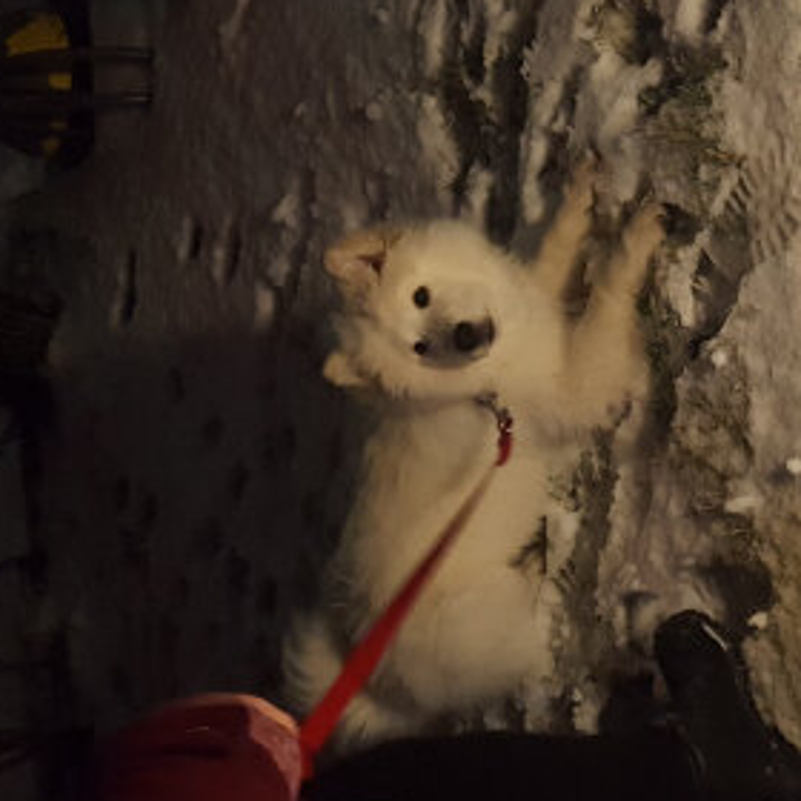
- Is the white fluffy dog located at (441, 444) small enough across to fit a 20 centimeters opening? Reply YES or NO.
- NO
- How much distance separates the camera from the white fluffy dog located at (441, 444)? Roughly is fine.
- 175 centimeters
